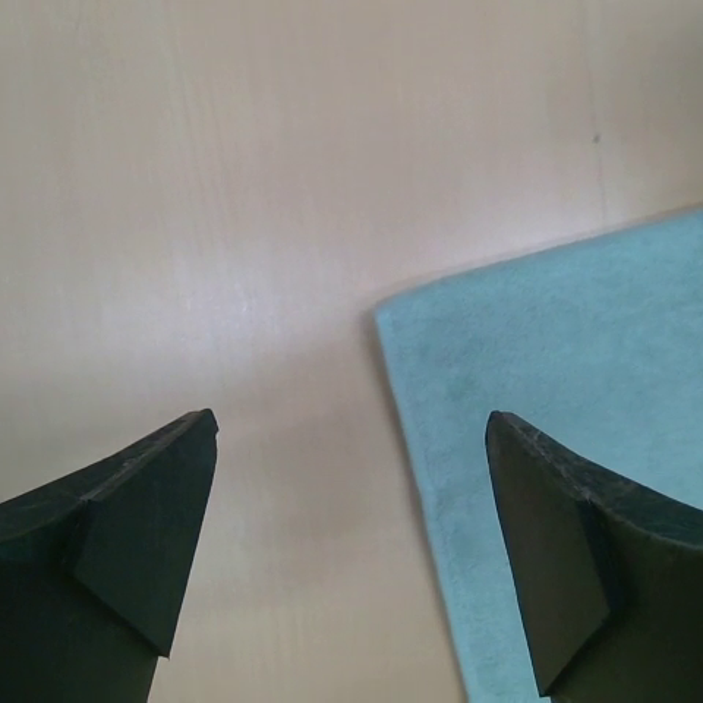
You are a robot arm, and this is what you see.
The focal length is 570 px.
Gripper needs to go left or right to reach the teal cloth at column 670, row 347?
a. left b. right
b. right

